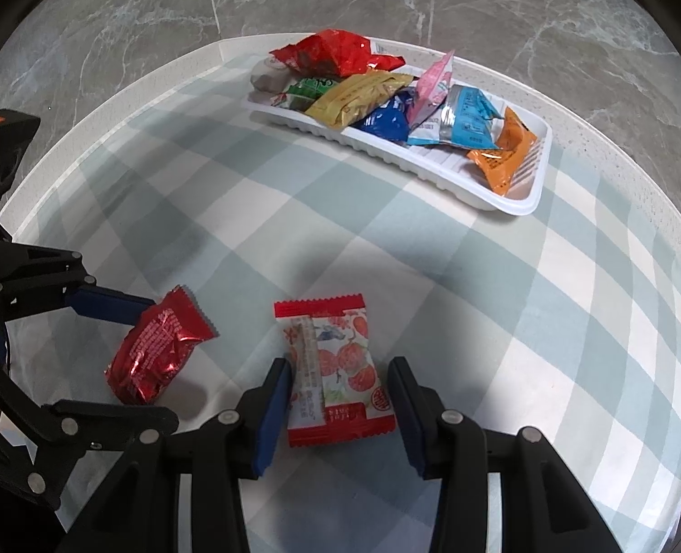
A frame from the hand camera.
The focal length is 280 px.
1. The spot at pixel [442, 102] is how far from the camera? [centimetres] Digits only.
18.5
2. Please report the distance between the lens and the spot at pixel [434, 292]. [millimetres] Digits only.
145
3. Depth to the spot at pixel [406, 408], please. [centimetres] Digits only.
8.7
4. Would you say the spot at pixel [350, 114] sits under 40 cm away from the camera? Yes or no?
yes
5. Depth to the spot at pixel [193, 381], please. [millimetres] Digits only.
123
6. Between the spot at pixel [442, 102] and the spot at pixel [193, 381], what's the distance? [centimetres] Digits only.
26.3
